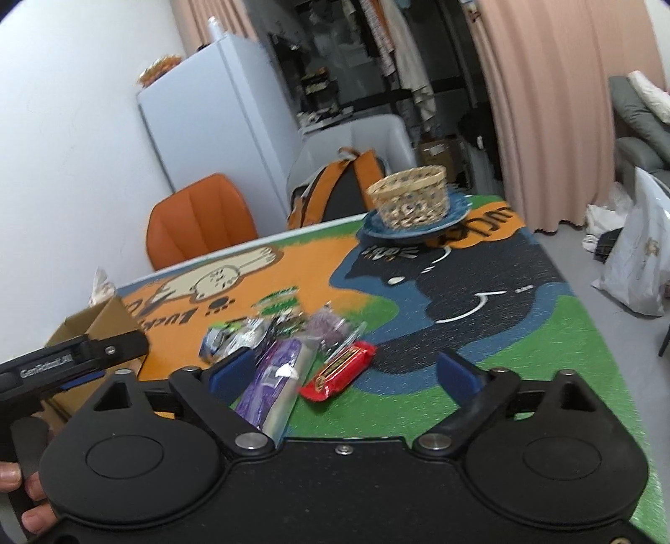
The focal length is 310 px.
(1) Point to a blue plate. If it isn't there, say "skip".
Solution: (459, 209)
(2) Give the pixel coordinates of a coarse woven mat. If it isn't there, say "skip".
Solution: skip
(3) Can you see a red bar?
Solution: yep
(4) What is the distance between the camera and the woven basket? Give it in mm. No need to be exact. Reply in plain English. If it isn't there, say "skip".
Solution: About 372 mm from the camera.
